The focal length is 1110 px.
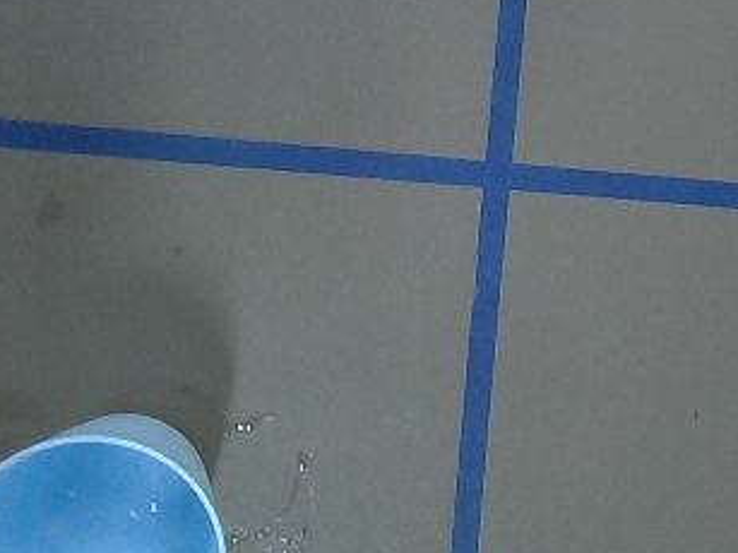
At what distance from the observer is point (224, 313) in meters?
0.408

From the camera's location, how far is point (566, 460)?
42.4cm

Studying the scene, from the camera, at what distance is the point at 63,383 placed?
1.327 ft

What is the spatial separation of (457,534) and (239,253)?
5.24 inches

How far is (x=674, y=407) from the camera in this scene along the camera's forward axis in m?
0.427

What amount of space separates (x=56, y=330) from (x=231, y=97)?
104mm

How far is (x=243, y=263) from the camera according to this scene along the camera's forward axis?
40.8 centimetres

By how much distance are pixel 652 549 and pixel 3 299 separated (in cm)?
25.8

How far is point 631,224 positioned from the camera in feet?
1.381

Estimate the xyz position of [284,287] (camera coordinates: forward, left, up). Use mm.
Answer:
(410, 31, -4)

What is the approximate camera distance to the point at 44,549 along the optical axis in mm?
392

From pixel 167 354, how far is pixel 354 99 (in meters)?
0.115

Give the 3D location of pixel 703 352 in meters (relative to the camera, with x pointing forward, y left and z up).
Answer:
(0.427, -0.130, -0.029)

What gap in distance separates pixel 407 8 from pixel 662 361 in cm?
16.7

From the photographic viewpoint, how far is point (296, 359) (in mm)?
412

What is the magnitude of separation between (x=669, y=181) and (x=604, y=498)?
124mm

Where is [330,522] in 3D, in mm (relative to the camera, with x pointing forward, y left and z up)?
(417, 14, -90)

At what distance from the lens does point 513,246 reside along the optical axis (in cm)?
41.7
